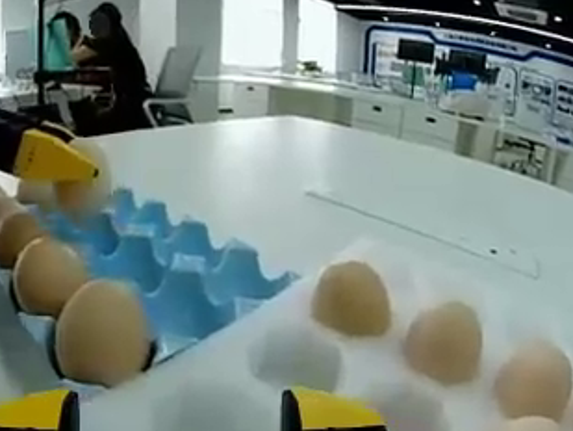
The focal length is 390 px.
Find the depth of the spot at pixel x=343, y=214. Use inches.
It's 17 inches away.
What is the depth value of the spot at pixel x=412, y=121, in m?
It's about 2.51 metres away.
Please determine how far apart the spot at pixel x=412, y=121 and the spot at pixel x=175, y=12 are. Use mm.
approx 2750 millimetres
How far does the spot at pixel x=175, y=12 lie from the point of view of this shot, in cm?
It's 365 centimetres away.
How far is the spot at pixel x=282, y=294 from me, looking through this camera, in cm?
I'd say 20 centimetres.
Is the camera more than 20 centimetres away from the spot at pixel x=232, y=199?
yes
